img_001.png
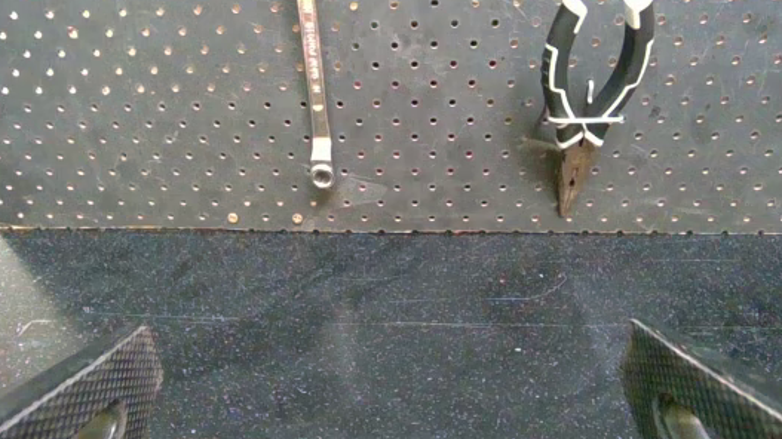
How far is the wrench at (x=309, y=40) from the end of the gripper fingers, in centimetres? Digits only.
25.2
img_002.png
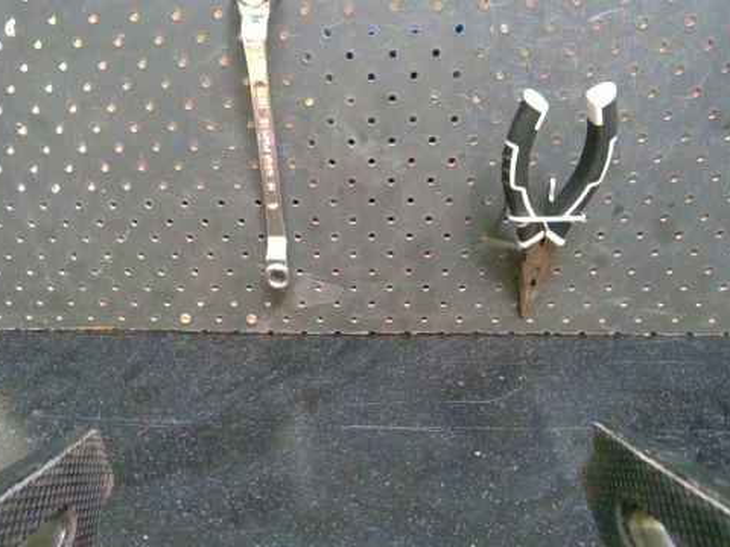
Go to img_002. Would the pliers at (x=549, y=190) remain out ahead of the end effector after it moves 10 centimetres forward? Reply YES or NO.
YES.
